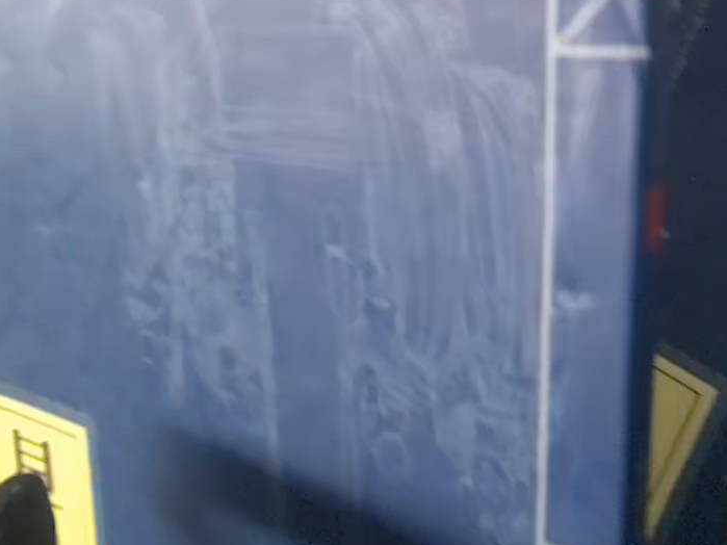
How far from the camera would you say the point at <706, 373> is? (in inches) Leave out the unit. 5.0
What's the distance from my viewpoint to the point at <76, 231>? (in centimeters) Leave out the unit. 11.1
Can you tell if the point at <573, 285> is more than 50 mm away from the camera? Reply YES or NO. YES
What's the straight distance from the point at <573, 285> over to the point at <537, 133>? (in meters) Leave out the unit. 0.015
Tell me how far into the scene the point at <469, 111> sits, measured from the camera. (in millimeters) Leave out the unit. 69
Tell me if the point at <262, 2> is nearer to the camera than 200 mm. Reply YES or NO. YES
